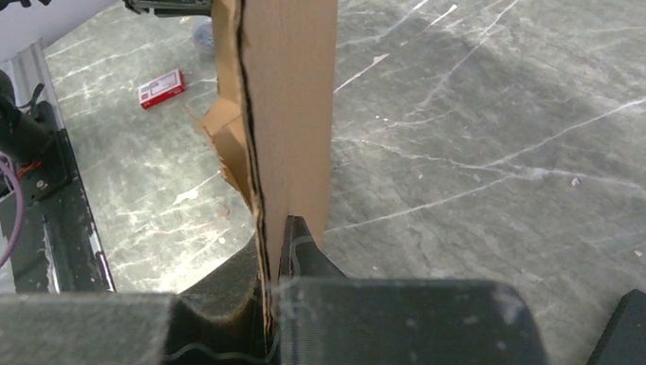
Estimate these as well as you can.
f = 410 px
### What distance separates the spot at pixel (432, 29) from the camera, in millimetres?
~527 millimetres

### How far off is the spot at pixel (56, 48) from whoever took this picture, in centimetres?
~74 centimetres

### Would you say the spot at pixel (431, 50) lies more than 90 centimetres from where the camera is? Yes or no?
no

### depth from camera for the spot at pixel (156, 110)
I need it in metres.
~0.58 metres

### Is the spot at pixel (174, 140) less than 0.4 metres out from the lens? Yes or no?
no

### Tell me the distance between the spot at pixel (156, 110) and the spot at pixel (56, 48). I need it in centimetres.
~33 centimetres

